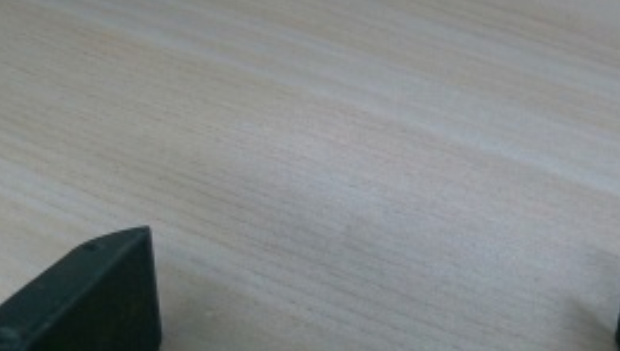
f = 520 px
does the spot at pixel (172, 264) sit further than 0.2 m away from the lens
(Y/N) N.
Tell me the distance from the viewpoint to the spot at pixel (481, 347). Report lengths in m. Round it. 0.07 m.
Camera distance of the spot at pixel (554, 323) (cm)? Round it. 7 cm.
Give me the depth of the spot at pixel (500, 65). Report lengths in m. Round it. 0.09 m.
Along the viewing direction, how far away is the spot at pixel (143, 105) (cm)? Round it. 9 cm.
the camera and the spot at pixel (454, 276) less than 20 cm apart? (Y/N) Y.
